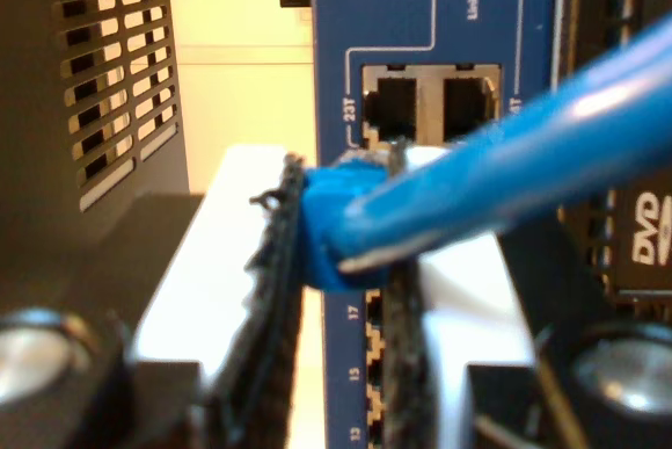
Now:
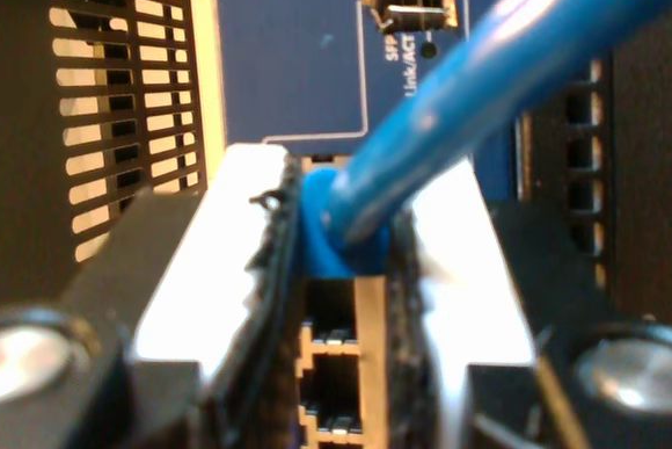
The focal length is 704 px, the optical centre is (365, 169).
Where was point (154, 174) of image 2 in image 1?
[133, 49]
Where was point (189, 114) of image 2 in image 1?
out of view
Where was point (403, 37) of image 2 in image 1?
out of view
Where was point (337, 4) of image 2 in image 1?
out of view
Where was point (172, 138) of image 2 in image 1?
[146, 12]
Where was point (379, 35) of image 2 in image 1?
out of view
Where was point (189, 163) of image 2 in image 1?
[161, 37]
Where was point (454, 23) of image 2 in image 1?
out of view
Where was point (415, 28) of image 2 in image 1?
out of view
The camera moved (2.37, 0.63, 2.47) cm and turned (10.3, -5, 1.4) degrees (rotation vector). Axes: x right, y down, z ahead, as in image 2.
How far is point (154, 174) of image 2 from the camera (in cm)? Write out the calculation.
Match in image 1: (133, 49)
Lens distortion: small
Without the rotation = (133, 49) rotated by (-10.3, 5, -1.4) degrees = (201, 183)
Parallax in x = 201 - 154 = 47 px
Pixels from centre = 201 - 365 = -164 px
Depth = (focal length · move right - pixels from centre · move ahead) / parallax = (704 · 2.37 - (-164) · 2.47) / 47 = (1668.48 - (-405.08)) / 47 = 2073.56 / 47 = 44.1 cm
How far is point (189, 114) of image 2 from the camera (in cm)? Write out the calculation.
Match in image 1: out of view, so can't triangulate
Estimated depth ≈ 51.4 cm
